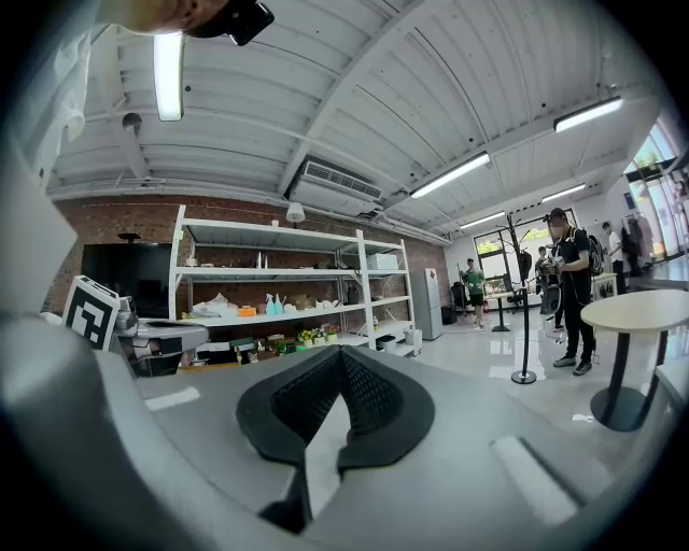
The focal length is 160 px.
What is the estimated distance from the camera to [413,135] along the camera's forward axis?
4.794ft

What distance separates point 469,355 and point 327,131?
338.0 cm

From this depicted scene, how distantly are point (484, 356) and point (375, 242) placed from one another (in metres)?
2.228

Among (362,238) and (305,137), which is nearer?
(305,137)

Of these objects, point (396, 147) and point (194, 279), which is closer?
point (194, 279)

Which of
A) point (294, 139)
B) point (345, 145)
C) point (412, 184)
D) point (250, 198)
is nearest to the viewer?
point (294, 139)

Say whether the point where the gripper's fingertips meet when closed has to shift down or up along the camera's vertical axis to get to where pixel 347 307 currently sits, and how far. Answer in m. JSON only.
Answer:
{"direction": "down", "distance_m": 0.320}

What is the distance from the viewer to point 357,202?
234.6cm

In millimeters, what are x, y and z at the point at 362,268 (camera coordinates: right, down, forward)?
(220, -46, 1935)

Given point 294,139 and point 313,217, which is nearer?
point 294,139

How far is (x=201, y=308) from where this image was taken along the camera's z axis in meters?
1.177

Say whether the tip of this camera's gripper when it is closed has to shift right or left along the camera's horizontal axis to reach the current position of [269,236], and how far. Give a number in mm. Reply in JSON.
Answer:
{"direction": "left", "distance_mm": 759}

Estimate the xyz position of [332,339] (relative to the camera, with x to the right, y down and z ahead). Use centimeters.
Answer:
(-13.4, 77.3, 179.7)

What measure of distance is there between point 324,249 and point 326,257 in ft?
0.483

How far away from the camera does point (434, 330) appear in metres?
2.883

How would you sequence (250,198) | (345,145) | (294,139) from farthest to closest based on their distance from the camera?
(250,198) → (345,145) → (294,139)

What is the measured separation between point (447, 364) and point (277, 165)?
3419mm

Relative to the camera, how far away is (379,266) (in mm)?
2194

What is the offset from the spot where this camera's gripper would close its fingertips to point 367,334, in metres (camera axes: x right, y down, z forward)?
(0.307, 0.726, 1.867)

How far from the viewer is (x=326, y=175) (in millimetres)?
1792

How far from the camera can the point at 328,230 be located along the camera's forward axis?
2.558 metres

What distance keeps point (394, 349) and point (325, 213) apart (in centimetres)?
219.1

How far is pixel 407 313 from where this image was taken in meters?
3.326

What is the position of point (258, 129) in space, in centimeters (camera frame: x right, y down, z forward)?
(-86.7, -146.2, 124.1)

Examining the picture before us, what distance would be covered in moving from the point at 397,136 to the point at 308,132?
1011 millimetres

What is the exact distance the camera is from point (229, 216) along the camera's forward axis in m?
1.751

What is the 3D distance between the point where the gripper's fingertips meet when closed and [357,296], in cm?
177.2
